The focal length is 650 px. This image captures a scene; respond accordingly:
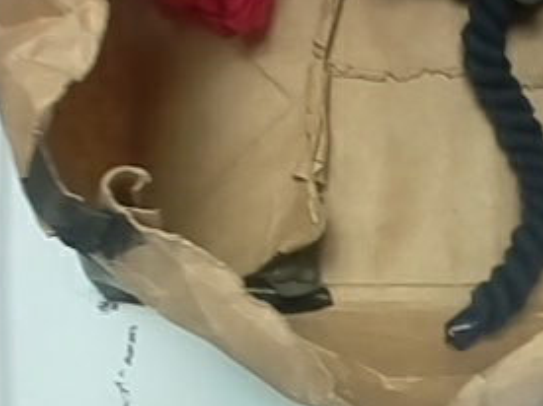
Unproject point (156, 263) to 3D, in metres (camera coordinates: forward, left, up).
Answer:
(0.159, 0.028, -0.014)

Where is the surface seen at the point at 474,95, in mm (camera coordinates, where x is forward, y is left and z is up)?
(275, -86, 46)

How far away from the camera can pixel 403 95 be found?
0.280 metres

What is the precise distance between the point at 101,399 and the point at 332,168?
14.2cm

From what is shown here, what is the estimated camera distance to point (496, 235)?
0.875 feet

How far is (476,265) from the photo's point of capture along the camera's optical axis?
0.266m

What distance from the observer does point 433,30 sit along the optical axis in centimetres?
28.2

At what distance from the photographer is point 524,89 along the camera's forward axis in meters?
0.271

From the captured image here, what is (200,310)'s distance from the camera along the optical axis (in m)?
0.156

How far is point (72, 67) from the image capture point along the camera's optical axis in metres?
0.176

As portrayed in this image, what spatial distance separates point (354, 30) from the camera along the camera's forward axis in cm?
28.6

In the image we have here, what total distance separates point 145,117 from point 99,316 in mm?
89

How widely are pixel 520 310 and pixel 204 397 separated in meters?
0.136

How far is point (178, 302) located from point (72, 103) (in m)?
0.061

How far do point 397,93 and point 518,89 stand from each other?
5.0cm

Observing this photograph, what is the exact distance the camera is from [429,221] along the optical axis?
27.2 cm

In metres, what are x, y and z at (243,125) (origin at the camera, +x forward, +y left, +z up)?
(0.286, 0.012, 0.034)

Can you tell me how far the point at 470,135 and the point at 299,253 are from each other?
0.291 feet
